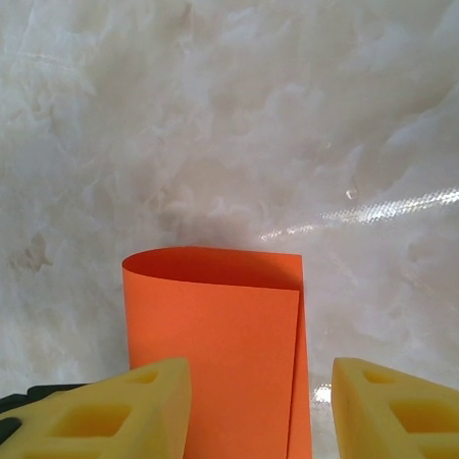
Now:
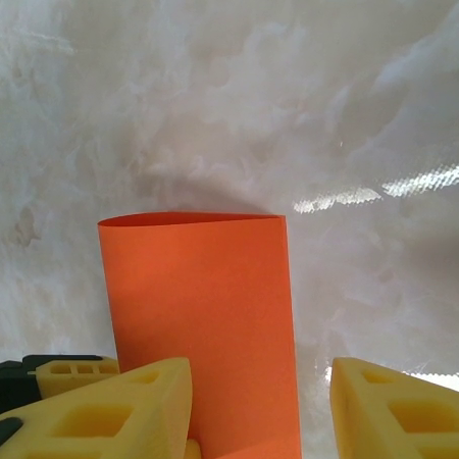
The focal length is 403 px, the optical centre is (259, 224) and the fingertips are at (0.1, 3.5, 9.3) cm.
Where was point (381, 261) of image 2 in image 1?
[391, 300]
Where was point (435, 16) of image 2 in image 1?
[439, 92]
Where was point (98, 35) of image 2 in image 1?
[122, 79]
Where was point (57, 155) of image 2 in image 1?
[74, 186]
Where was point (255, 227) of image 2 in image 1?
[273, 264]
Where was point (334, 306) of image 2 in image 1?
[346, 340]
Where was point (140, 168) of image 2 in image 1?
[159, 204]
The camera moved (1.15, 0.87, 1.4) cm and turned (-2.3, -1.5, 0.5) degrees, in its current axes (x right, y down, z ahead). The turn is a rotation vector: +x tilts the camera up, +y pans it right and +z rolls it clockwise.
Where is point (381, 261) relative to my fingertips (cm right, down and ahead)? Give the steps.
In image 1: (391, 300)
Lens distortion: small
With the camera's turn undone = (391, 300) rotated by (2.3, 1.5, -0.5) degrees = (402, 283)
Shift in y = 283 - 261 = 22 px
Pixels from centre = 283 - 224 = 59 px
Depth = (focal length * move down - pixels from centre * move ahead) / shift = (403 * 0.87 - 59 * 1.4) / 22 = (350.61 - 82.6) / 22 = 268.01 / 22 = 12.2 cm
Right of the camera = (x - centre x) * depth / focal length = (381 - 259) * 12.2 / 403 = 3.7 cm
Down from the camera = (y - centre y) * depth / focal length = (261 - 224) * 12.2 / 403 = 1.1 cm
From the fingertips = (right, down, depth) - fingertips = (3.7, 1.1, 12.2) - (0.1, 3.5, 9.3) = (3.6, -2.4, 2.9) cm
Would the fingertips close on that exact spot? no
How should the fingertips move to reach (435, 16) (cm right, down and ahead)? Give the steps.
In image 1: (439, 92)
Lens distortion: small
With the camera's turn undone = (439, 92) rotated by (2.3, 1.5, -0.5) degrees = (453, 70)
Shift in y = 70 - 16 = 54 px
Pixels from centre = 70 - 224 = -154 px
Depth = (focal length * move down - pixels from centre * move ahead) / shift = (403 * 0.87 - (-154) * 1.4) / 54 = (350.61 - (-215.6)) / 54 = 566.21 / 54 = 10.5 cm
Right of the camera = (x - centre x) * depth / focal length = (435 - 259) * 10.5 / 403 = 4.6 cm
Down from the camera = (y - centre y) * depth / focal length = (16 - 224) * 10.5 / 403 = -5.4 cm
From the fingertips = (right, down, depth) - fingertips = (4.6, -5.4, 10.5) - (0.1, 3.5, 9.3) = (4.5, -8.9, 1.2) cm
Would the fingertips close on that exact spot? no
